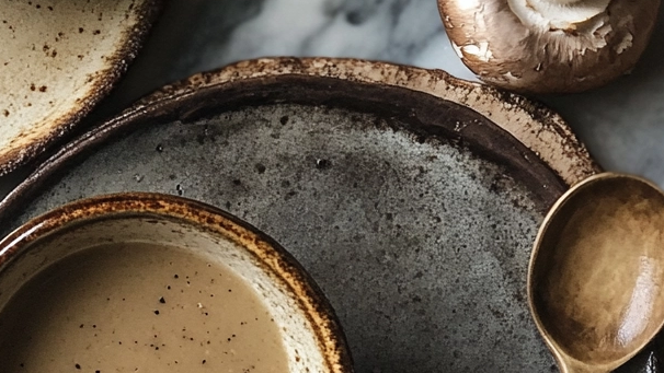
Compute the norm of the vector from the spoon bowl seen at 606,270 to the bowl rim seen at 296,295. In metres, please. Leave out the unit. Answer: 0.096
